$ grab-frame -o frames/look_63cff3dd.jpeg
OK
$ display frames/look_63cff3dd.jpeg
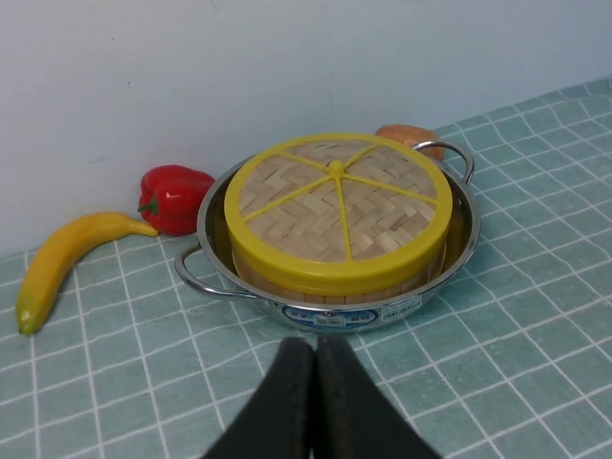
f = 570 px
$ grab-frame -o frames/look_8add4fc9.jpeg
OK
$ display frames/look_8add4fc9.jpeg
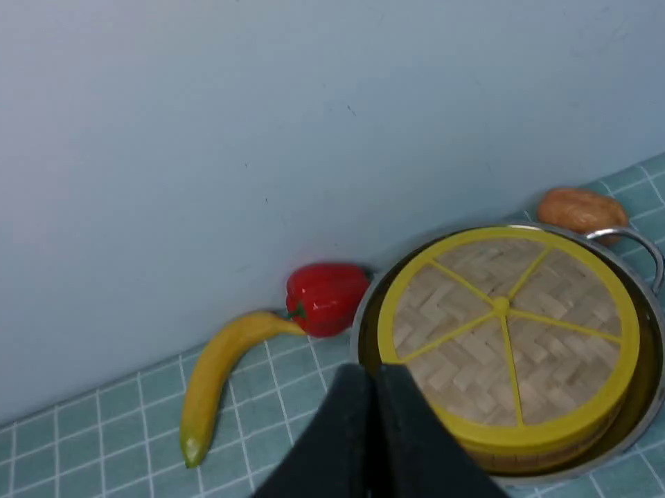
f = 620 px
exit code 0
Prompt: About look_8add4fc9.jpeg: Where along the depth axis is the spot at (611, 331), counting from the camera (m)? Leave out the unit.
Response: 0.500

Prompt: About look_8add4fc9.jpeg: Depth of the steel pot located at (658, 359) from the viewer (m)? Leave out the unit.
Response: 0.513

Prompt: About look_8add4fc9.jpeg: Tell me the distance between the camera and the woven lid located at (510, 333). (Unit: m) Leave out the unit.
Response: 0.517

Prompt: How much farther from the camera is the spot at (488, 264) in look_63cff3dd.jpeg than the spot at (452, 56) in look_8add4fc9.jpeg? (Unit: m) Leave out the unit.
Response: 0.086

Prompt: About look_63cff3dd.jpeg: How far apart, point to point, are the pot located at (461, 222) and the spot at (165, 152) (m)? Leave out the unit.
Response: 0.331

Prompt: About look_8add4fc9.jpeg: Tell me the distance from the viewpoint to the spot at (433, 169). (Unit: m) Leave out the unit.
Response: 0.607

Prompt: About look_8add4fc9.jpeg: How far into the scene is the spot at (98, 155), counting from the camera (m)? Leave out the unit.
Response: 0.470

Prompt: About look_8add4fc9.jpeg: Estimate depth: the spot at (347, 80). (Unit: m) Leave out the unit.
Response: 0.498

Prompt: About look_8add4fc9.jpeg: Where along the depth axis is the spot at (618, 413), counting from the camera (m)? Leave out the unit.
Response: 0.494

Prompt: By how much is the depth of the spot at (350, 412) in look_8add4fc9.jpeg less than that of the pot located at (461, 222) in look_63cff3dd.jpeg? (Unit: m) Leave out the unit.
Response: 0.470

